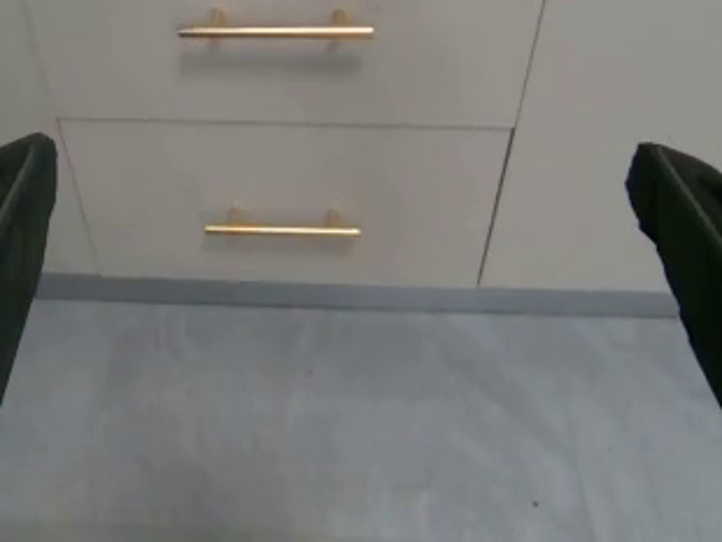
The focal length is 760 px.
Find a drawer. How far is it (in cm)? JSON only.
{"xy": [406, 180], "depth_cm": 72.3}
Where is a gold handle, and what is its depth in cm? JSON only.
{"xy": [338, 31], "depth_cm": 58.1}
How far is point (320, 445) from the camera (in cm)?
73.4
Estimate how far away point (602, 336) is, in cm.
79.0
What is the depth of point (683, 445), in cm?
73.6
